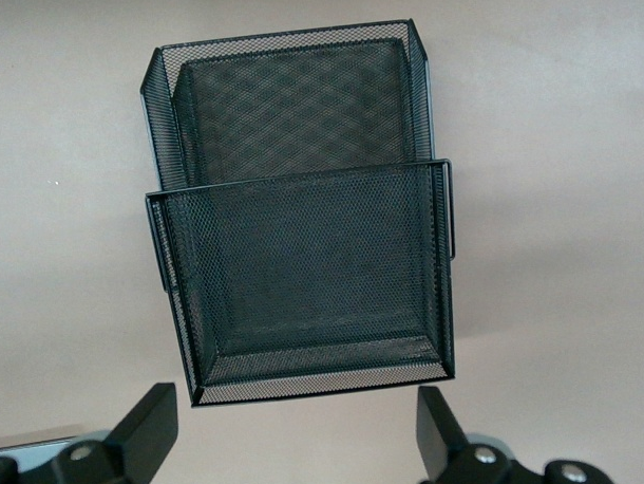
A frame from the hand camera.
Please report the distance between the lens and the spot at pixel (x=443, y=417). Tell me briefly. The spot at pixel (x=443, y=417) has a depth from the camera of 12.2 cm.
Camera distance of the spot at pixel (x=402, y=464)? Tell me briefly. The distance between the lens and the spot at pixel (x=402, y=464) is 56.0 cm.
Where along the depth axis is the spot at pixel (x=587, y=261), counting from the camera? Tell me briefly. Looking through the camera, the spot at pixel (x=587, y=261) is about 50.2 cm away.
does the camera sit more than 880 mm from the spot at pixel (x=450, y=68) No.
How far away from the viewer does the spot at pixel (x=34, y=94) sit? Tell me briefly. The range from the camera to the spot at pixel (x=34, y=94) is 46.3 cm.
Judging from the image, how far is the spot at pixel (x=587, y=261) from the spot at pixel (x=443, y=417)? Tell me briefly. From the spot at pixel (x=587, y=261) to the spot at pixel (x=443, y=417) it is 48.2 cm.
